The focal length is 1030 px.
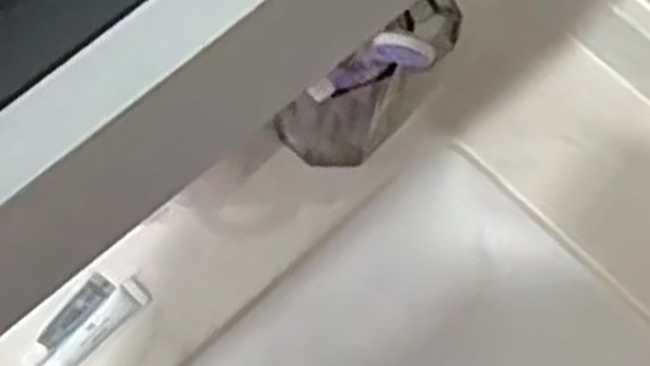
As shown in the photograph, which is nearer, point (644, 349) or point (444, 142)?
point (444, 142)

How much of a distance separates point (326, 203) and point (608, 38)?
0.189 metres

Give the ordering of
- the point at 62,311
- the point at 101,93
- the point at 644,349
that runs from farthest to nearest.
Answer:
the point at 644,349 → the point at 62,311 → the point at 101,93

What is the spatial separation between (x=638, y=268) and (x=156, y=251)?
0.941 feet

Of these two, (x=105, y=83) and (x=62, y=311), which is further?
(x=62, y=311)

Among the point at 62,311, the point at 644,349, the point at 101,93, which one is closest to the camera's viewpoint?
the point at 101,93

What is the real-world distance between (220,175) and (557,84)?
207mm

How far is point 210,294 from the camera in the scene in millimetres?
594

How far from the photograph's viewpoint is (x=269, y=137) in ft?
2.045

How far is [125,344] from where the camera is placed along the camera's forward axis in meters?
0.583

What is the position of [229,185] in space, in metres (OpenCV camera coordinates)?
(-0.057, 0.002, 0.617)

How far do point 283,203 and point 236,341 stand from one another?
0.296ft

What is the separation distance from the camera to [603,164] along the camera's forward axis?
623mm

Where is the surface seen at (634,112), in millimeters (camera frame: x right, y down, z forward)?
(181, -41, 614)

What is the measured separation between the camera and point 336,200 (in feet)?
2.020

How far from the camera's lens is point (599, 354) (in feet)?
2.317

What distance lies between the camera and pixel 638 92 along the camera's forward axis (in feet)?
2.010

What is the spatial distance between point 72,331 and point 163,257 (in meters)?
0.067

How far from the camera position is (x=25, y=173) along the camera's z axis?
0.627 ft

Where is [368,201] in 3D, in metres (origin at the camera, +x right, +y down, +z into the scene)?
(0.026, 0.011, 0.623)

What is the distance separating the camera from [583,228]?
24.79 inches

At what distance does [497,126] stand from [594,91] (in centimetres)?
5.9
